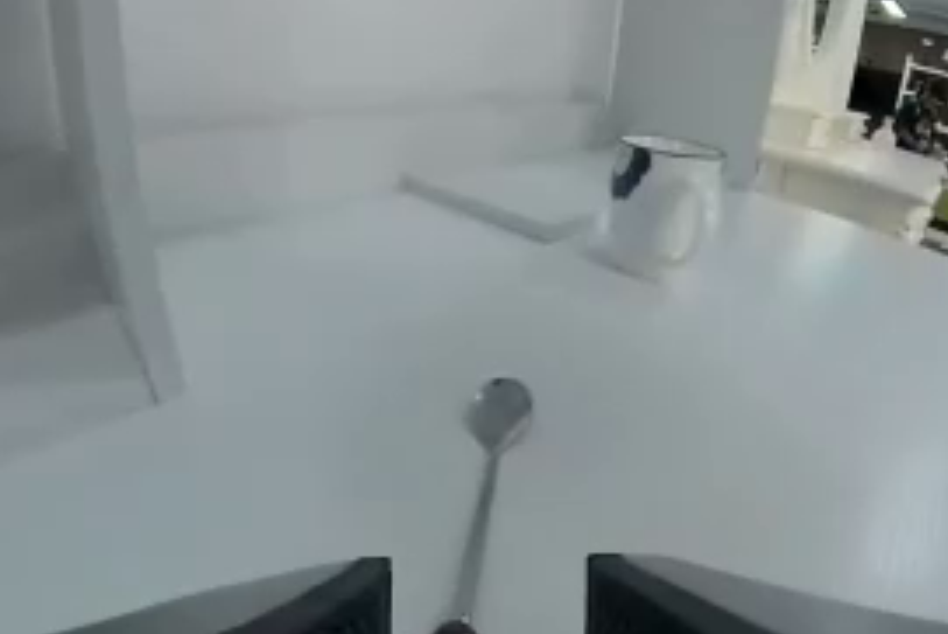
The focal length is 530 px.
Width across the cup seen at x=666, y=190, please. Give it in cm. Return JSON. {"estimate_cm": 7.3}
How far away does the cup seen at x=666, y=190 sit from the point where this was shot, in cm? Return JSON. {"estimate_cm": 32.6}
